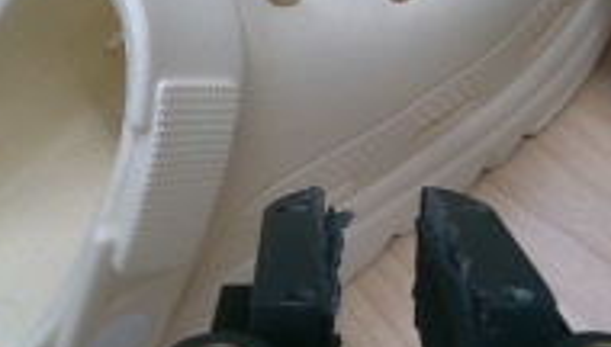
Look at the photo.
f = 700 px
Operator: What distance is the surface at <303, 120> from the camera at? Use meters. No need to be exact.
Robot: Approximately 0.14 m
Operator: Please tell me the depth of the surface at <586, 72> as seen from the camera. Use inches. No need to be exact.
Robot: Approximately 8 in
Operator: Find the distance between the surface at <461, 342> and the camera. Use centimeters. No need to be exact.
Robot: Approximately 8 cm
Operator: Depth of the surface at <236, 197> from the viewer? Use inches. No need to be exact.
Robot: Approximately 6 in
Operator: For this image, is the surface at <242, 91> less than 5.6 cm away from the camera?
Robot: Nope
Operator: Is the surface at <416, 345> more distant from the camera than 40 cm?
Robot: Nope
